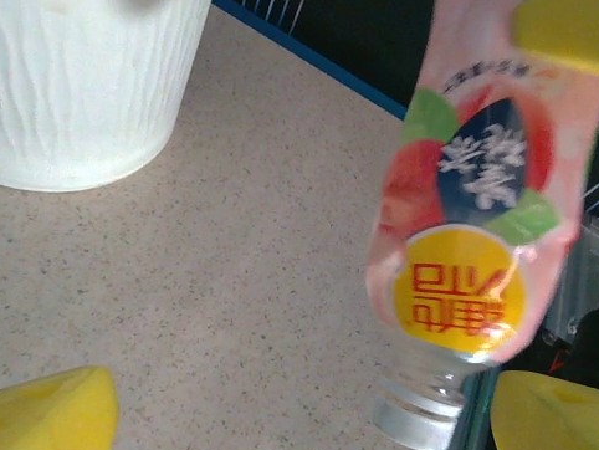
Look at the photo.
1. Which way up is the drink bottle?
Upside down, cap at the bottom
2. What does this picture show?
An upside-down drink bottle with a pink peach label is seen over a speckled beige surface, with a white ribbed container at the top left and yellow gripper fingers at the edges.
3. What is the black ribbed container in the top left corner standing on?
The ribbed container is white, not black, and it's on a speckled surface.
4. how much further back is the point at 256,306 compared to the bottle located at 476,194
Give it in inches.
9.7
